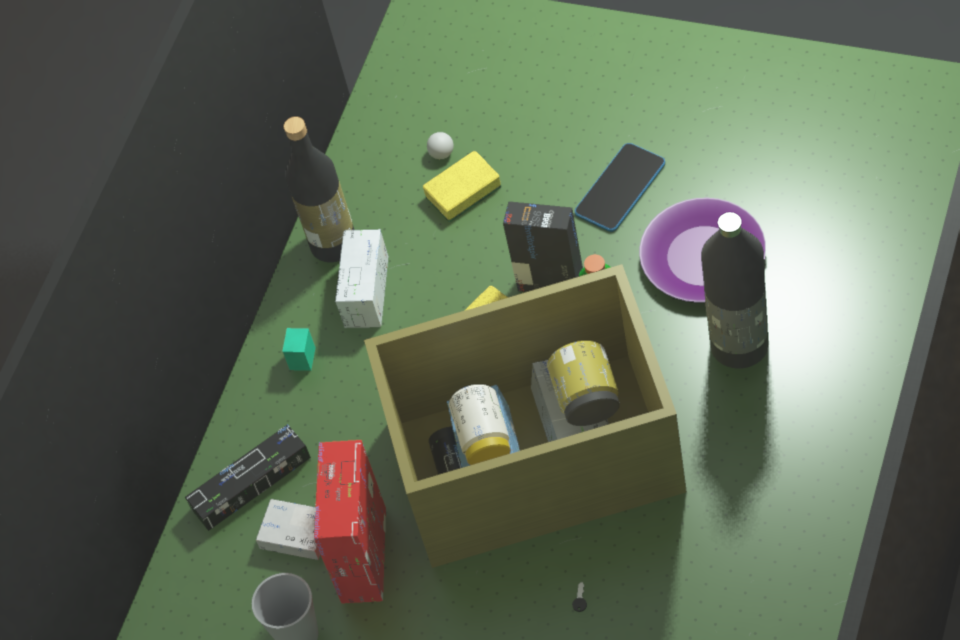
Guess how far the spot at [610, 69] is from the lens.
3.72 m.

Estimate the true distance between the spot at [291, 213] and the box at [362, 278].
0.65 m.

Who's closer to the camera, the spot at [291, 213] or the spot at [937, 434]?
The spot at [937, 434].

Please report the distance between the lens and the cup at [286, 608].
3.23 m.

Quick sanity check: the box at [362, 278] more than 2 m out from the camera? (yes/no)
Yes.

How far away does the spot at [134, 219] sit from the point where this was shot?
3.47 m.

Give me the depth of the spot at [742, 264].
3.17 m.

